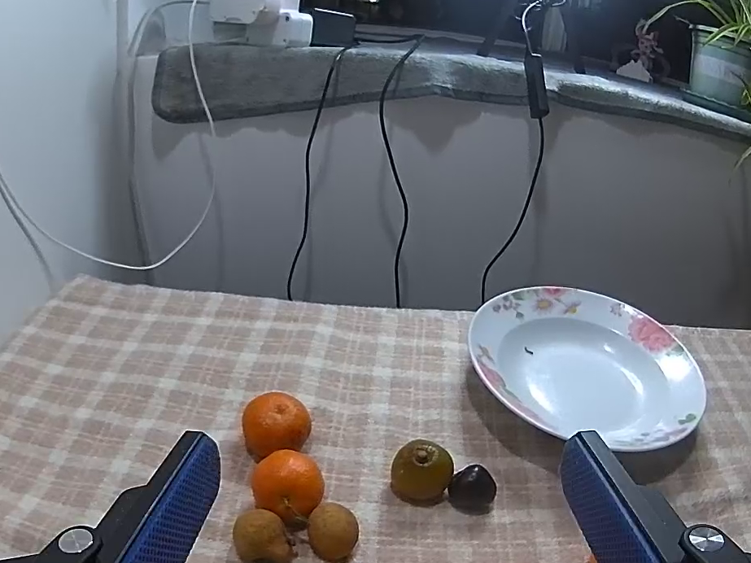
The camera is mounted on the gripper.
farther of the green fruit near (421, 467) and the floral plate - the floral plate
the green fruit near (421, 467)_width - 32 mm
